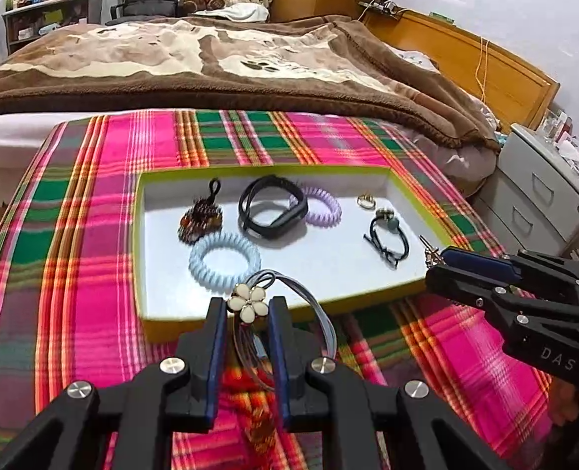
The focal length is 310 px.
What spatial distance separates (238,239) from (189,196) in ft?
0.24

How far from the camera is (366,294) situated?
0.693 feet

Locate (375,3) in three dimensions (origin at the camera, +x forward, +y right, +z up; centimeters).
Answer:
(155.2, 63.0, 149.9)

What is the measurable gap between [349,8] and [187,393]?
2.31 m

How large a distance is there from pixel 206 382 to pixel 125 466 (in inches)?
1.27

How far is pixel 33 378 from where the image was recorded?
0.13m

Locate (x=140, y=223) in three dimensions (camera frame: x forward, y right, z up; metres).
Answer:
(0.223, -0.117, 0.009)

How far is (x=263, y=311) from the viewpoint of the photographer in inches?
4.61

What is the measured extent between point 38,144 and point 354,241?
51.5cm

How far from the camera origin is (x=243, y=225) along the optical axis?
26.0 centimetres

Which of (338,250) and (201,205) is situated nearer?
(201,205)

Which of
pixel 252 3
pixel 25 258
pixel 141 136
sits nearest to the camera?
pixel 25 258

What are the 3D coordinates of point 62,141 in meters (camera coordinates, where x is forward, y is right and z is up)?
(0.302, -0.286, 0.121)

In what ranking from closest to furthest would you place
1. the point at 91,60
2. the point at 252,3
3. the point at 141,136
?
the point at 141,136 → the point at 91,60 → the point at 252,3

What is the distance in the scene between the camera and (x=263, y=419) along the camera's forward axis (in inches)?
5.89

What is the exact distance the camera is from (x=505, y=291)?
0.438ft

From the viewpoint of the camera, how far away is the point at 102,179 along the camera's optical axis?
272mm

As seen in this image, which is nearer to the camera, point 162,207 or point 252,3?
point 162,207

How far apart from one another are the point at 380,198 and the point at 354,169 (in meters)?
0.05

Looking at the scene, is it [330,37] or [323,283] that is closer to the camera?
[323,283]

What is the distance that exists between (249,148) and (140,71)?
49.9 centimetres

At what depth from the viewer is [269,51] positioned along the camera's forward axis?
3.504ft

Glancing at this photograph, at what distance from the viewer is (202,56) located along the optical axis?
2.950 ft
